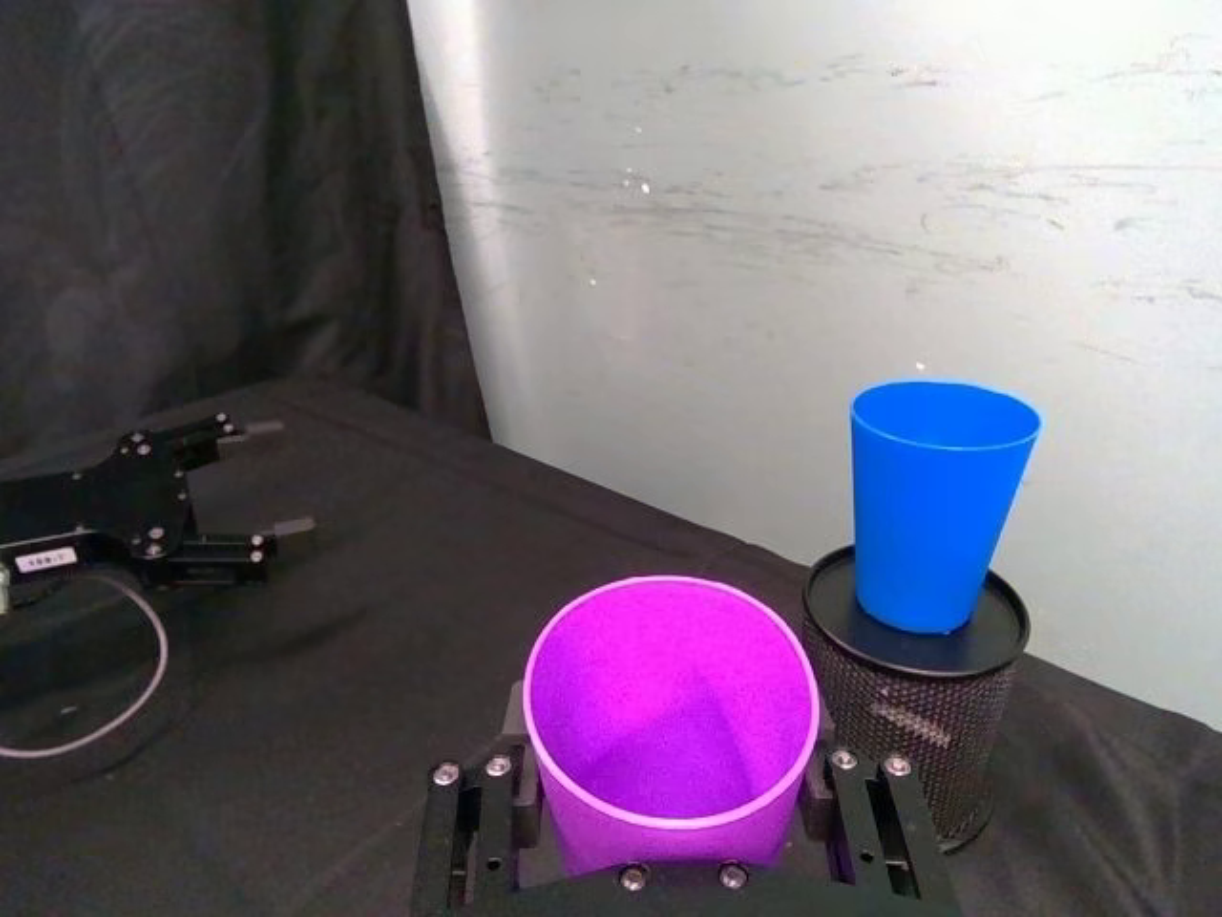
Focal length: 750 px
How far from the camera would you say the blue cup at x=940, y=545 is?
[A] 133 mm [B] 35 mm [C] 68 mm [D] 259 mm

[D] 259 mm

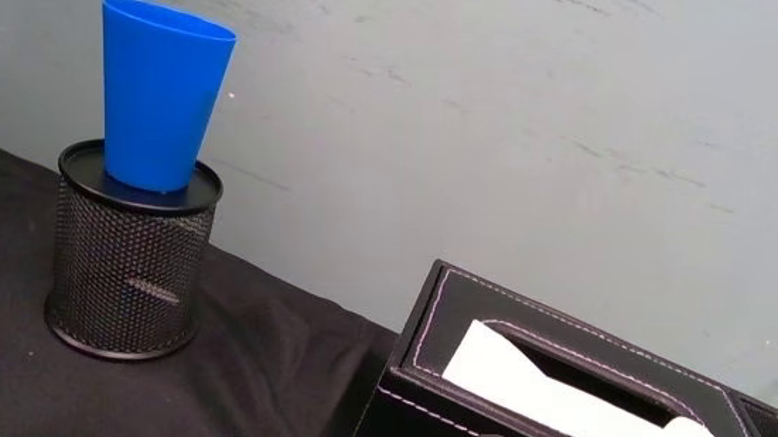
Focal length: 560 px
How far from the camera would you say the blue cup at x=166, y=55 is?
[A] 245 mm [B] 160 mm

[A] 245 mm

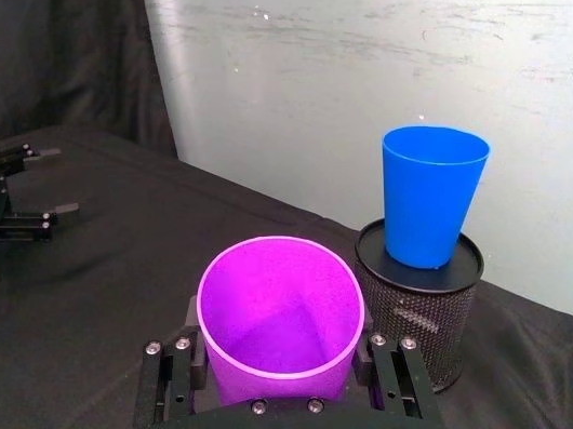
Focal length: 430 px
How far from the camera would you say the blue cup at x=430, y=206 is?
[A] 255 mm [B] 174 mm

[A] 255 mm

